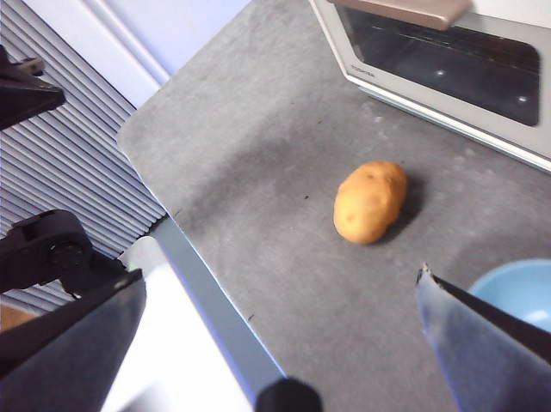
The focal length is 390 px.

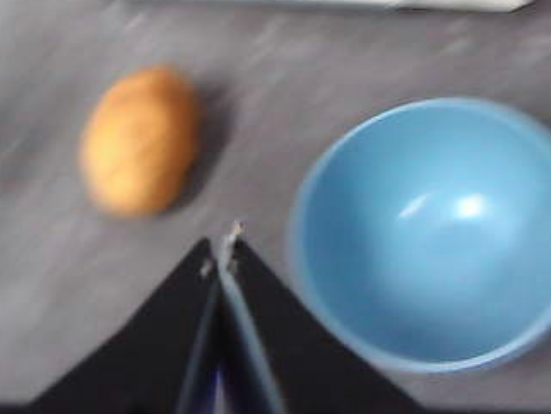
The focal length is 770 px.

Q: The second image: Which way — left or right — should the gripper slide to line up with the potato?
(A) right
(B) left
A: B
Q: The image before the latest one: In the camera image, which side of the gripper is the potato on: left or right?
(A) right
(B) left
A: A
